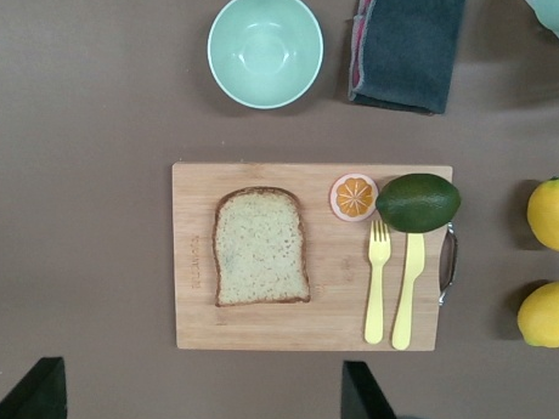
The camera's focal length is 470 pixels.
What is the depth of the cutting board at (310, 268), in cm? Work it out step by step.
Real size ≈ 23.8 cm
Edge pixels: (310, 350), (312, 164)
Apparent size = √((312 - 310)² + (350 - 164)²) = 186 px
Depth = focal length · real size / apparent size = 470 · 23.8 / 186 = 60.1 cm
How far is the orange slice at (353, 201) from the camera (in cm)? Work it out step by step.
Real size ≈ 5.6 cm
Edge pixels: (353, 174), (353, 221)
Apparent size = 221 - 174 = 47 px
Depth = focal length · real size / apparent size = 470 · 5.6 / 47 = 56.0 cm
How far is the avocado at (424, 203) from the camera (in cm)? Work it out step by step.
Real size ≈ 8.6 cm
Edge pixels: (376, 203), (459, 203)
Apparent size = 459 - 376 = 83 px
Depth = focal length · real size / apparent size = 470 · 8.6 / 83 = 48.7 cm
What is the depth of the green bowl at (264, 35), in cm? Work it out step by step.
Real size ≈ 12.0 cm
Edge pixels: (208, 49), (322, 49)
Apparent size = 322 - 208 = 114 px
Depth = focal length · real size / apparent size = 470 · 12.0 / 114 = 49.5 cm
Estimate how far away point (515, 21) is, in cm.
52.7
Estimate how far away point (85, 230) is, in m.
0.586
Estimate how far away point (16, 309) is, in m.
0.609
